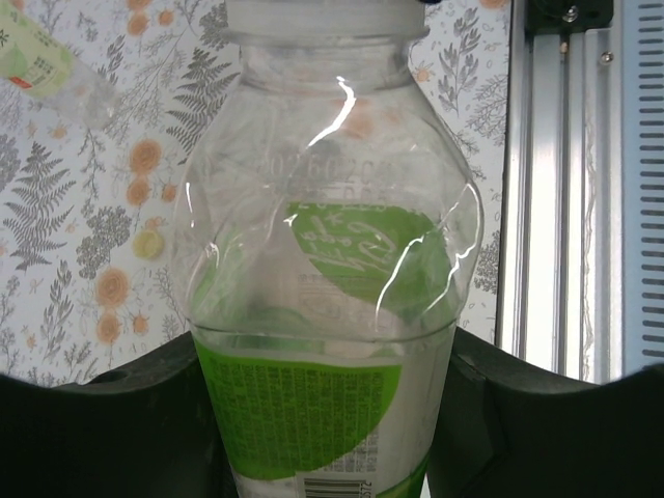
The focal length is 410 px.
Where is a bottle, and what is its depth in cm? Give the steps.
Position in the image: (35, 61)
Edge pixels: (28, 94), (66, 47)
Apparent size = sqrt((66 - 28)**2 + (94 - 47)**2) = 60 px
Physical size ~ 5.9 cm
Distance = focal length * physical size / apparent size = 410 * 5.9 / 60 = 40.3 cm
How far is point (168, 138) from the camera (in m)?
0.445
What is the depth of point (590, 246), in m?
0.330
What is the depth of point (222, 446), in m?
0.094
